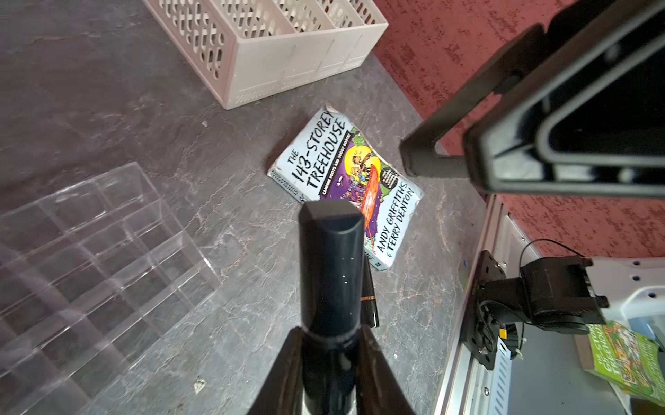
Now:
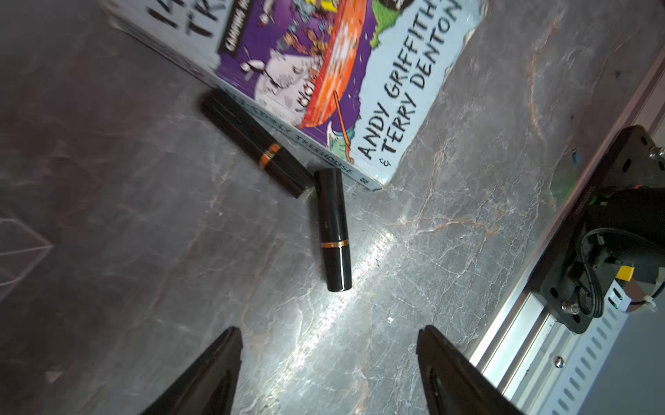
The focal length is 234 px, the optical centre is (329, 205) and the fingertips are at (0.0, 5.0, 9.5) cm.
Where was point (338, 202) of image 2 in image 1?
[369, 273]
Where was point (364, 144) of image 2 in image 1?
[379, 244]
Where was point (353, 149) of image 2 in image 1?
[375, 247]
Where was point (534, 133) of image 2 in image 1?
[445, 249]
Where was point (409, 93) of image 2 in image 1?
[396, 223]
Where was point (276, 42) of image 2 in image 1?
[343, 194]
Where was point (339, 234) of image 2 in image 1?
[371, 292]
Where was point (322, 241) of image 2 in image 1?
[362, 295]
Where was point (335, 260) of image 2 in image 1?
[370, 307]
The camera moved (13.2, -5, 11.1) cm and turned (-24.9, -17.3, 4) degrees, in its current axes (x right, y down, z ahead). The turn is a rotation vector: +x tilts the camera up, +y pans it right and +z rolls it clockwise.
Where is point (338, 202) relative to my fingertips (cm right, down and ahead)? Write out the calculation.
Same point in image 1: (369, 273)
Lens distortion: small
Without the rotation = (369, 273) rotated by (24.9, 17.3, -4) degrees = (448, 164)
Disparity in x = 448 - 338 = 110 px
Pixels from centre = 448 - 329 = 119 px
Depth = (focal length * move right - pixels from centre * move ahead) / disparity = (234 * 13.2 - 119 * 11.1) / 110 = (3088.8 - 1320.9) / 110 = 1767.9 / 110 = 16.1 cm
Right of the camera = (x - centre x) * depth / focal length = (338 - 329) * 16.1 / 234 = 0.6 cm
Down from the camera = (y - centre y) * depth / focal length = (202 - 205) * 16.1 / 234 = -0.2 cm
From the fingertips = (right, down, depth) - fingertips = (0.6, -0.2, 16.1) - (0.0, 5.0, 9.5) = (0.6, -5.2, 6.6) cm
Between the fingers? no
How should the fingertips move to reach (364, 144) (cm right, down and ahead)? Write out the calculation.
Same point in image 1: (379, 244)
Lens distortion: small
Without the rotation = (379, 244) rotated by (24.9, 17.3, -4) degrees = (464, 131)
Disparity in x = 464 - 364 = 100 px
Pixels from centre = 464 - 329 = 135 px
Depth = (focal length * move right - pixels from centre * move ahead) / disparity = (234 * 13.2 - 135 * 11.1) / 100 = (3088.8 - 1498.5) / 100 = 1590.3 / 100 = 15.9 cm
Right of the camera ~ 2.4 cm
Down from the camera ~ -3.9 cm
From the fingertips = (right, down, depth) - fingertips = (2.4, -3.9, 15.9) - (0.0, 5.0, 9.5) = (2.4, -8.9, 6.4) cm
Between the fingers? no
